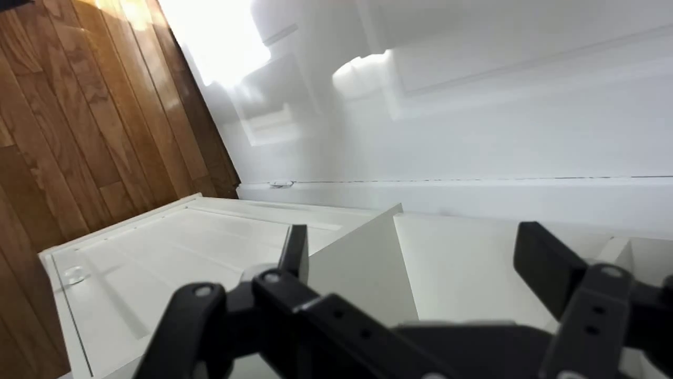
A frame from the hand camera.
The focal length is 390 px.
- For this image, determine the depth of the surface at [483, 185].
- I'd say 573 mm.
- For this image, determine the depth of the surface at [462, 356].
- I'd say 86 mm.
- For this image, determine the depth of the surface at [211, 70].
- I'd say 1041 mm.
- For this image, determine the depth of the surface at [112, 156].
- I'd say 1056 mm.
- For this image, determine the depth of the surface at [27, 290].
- I'd say 939 mm.
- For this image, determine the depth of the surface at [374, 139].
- I'd say 699 mm.
